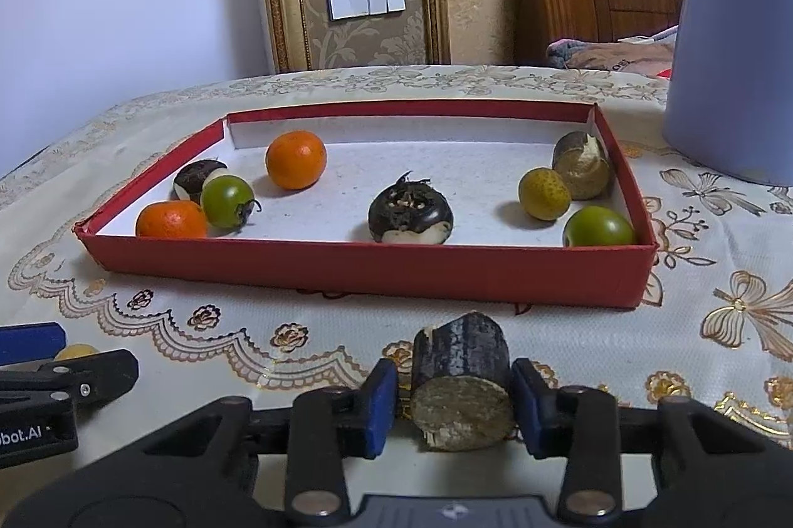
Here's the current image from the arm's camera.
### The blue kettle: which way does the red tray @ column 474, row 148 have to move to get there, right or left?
right

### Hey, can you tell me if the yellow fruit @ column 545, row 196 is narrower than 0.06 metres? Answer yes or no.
Yes

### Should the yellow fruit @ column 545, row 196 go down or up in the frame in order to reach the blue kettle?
up

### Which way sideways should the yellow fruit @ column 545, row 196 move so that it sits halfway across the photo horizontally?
left

